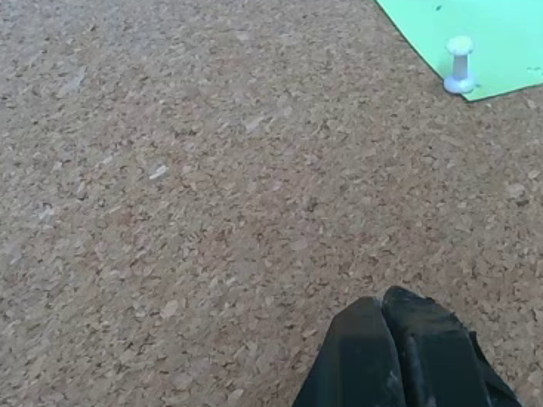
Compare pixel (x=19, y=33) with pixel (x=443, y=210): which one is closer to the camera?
pixel (x=443, y=210)
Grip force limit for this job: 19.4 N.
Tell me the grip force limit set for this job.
The grip force limit is 19.4 N.
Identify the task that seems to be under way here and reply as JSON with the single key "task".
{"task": "handling a pushpin that holds green paper on a cork board"}
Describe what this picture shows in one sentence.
A brown cork surface fills most of the view, with a white pushpin at the corner of a light green sheet at the top right and a dark gripper at the bottom.
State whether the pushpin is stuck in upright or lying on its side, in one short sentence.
The pushpin is upright.
